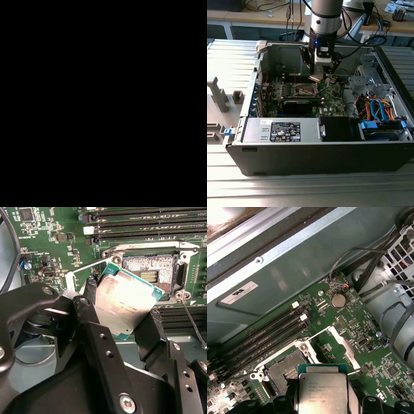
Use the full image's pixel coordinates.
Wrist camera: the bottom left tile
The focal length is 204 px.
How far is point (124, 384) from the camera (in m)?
0.069
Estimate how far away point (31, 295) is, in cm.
9.9
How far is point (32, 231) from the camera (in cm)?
20.5
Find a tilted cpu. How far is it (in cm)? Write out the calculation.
Location: (125, 304)
Endpoints: (96, 289), (145, 316)
Size in the image = √((145 - 96)² + (316 - 289)²) = 56 px
Real size ≈ 4.1 cm
Depth = focal length × real size / size in the image = 204 × 4.1 / 56 = 14.9 cm
